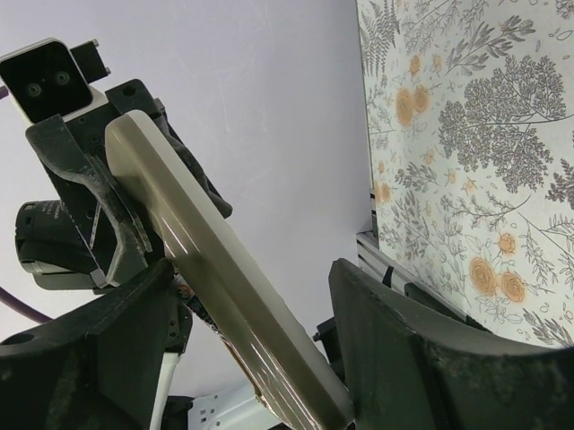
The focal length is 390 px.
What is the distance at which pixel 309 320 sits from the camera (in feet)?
2.579

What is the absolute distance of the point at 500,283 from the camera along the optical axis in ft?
1.226

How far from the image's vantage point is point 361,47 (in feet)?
1.905

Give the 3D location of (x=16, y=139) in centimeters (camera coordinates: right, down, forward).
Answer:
(-44.6, -12.5, 60.2)

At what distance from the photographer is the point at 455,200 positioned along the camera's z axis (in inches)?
16.63

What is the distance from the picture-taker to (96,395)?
0.076 metres

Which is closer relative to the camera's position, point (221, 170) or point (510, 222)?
point (510, 222)

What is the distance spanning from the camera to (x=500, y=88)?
1.084 ft

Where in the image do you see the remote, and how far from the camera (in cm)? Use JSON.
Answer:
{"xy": [213, 260], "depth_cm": 12.2}

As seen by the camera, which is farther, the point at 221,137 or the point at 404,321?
the point at 221,137

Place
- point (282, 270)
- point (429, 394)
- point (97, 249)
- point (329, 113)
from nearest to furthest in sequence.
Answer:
point (429, 394)
point (97, 249)
point (329, 113)
point (282, 270)

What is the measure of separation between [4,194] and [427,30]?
67.6 cm

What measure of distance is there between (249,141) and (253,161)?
37 mm

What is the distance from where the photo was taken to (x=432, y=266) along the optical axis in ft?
1.618

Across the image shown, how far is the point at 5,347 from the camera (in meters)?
0.064

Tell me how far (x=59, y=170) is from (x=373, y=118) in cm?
48.6

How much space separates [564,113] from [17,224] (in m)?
0.391

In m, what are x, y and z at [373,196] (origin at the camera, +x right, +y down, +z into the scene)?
(0.150, -0.032, 0.697)
